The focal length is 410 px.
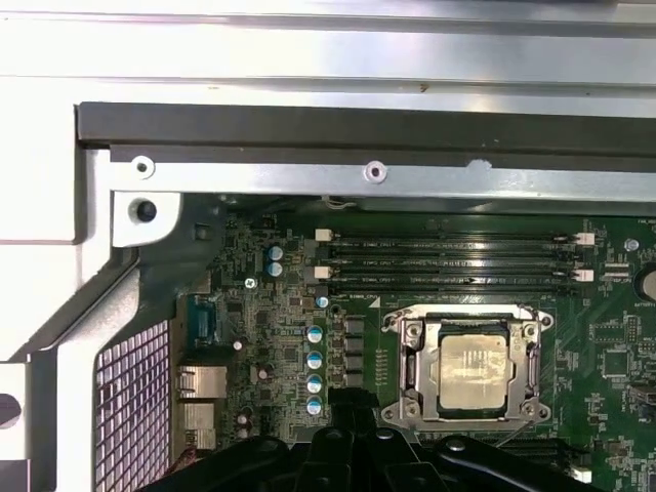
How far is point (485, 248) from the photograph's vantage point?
24.2 cm

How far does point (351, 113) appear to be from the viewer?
87 mm

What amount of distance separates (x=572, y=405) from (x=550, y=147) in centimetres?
22.2

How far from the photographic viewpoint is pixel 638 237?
24.7cm

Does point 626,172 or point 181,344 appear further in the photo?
point 181,344

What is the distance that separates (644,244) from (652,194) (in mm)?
197

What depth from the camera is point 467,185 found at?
0.09 m

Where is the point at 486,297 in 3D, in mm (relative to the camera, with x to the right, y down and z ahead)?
(95, 28, 243)

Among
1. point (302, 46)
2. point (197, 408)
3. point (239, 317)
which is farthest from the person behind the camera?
point (302, 46)

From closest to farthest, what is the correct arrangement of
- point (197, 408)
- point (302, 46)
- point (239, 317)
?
1. point (197, 408)
2. point (239, 317)
3. point (302, 46)

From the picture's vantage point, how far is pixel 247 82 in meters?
0.26

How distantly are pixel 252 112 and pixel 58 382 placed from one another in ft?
0.27

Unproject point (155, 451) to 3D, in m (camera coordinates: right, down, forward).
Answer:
(-0.079, 0.092, 0.184)

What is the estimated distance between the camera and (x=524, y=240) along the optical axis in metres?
0.24

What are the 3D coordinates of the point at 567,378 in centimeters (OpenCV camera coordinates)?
(14.7, 7.9, 24.7)

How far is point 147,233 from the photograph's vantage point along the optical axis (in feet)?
0.29

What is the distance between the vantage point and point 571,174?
9.1 cm

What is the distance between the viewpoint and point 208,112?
0.09 m

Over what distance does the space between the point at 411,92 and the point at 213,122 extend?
0.706 feet

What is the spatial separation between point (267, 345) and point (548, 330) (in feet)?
0.56

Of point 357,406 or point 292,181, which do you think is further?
point 357,406

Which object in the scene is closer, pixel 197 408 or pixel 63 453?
pixel 63 453

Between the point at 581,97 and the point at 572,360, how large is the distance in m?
0.17
